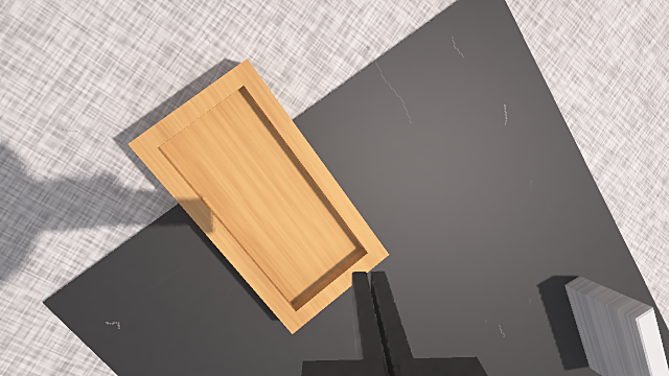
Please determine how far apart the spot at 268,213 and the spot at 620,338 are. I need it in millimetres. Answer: 210
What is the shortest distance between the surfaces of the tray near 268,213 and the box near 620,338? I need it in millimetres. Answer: 130
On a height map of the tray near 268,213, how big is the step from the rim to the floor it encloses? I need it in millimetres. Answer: 8
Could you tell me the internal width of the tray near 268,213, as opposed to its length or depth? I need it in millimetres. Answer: 46
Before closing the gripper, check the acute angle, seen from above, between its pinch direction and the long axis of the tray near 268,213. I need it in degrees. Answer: 55
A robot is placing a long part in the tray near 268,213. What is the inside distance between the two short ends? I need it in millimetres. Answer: 100
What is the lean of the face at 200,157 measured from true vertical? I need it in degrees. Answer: 90
